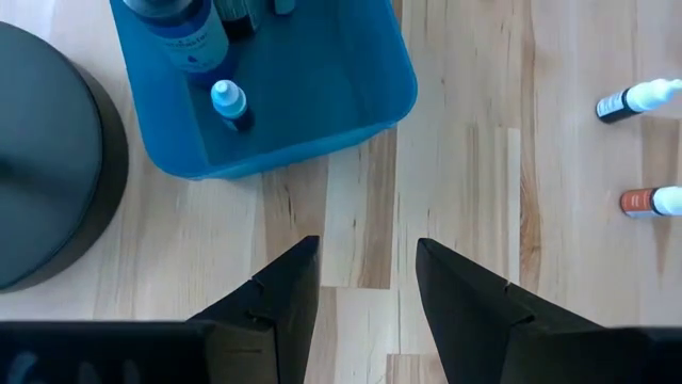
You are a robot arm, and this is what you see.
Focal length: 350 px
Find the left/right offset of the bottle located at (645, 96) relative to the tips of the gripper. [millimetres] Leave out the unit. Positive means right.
179

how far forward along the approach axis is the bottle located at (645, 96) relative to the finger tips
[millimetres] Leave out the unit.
127

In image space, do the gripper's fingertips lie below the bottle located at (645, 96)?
yes

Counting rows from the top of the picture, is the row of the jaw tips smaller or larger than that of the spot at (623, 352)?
smaller

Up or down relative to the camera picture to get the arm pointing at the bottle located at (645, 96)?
up

